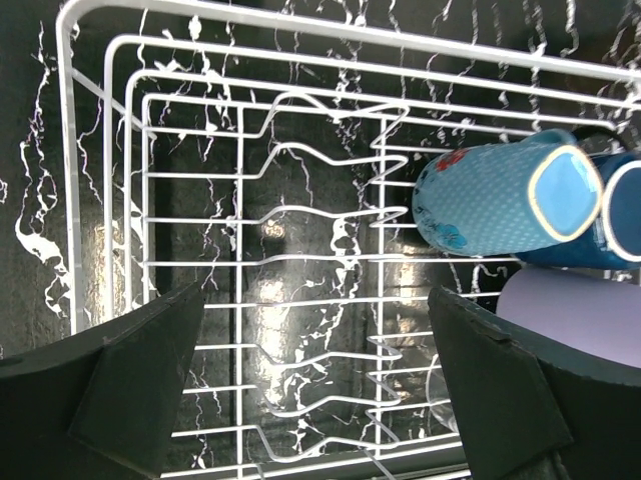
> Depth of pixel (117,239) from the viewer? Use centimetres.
27.3 centimetres.
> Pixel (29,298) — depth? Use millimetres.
261 millimetres.
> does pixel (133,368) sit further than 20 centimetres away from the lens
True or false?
False.
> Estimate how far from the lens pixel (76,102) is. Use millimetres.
260 millimetres.
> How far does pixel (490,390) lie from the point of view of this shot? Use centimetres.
9.7 centimetres.
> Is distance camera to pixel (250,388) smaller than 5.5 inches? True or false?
False.
